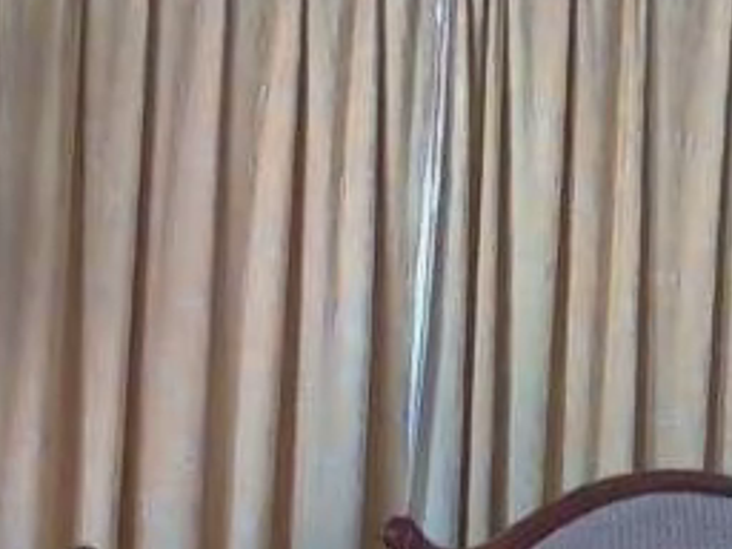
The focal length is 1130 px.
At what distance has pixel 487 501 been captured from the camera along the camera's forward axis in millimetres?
2581

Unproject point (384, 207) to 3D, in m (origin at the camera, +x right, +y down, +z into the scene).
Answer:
(0.033, -0.144, 2.593)

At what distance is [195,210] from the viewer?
8.192ft

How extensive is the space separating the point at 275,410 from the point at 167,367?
10.17 inches

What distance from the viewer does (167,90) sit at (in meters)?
2.53

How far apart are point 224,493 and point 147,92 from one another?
0.90m

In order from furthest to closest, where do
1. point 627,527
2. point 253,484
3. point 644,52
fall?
point 644,52 > point 253,484 > point 627,527

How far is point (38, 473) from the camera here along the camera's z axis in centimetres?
234.9

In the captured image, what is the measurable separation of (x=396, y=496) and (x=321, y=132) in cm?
82.3

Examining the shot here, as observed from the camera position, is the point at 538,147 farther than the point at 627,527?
Yes

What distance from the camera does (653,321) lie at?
273.1cm

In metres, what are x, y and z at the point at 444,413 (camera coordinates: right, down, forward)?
(0.169, 0.311, 2.553)

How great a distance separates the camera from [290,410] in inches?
98.44

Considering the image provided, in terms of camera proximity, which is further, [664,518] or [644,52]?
[644,52]

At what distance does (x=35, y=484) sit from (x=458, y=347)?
98.7 cm

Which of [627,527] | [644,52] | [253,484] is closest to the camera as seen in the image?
[627,527]

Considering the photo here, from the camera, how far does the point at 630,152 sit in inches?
109.21

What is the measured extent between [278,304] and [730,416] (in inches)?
42.25

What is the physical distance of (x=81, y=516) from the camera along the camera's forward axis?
93.18 inches

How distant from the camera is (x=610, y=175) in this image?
2756mm

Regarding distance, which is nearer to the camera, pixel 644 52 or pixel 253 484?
pixel 253 484

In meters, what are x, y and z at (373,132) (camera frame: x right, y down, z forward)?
(0.007, -0.309, 2.604)

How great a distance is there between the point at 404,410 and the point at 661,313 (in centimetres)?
64.8
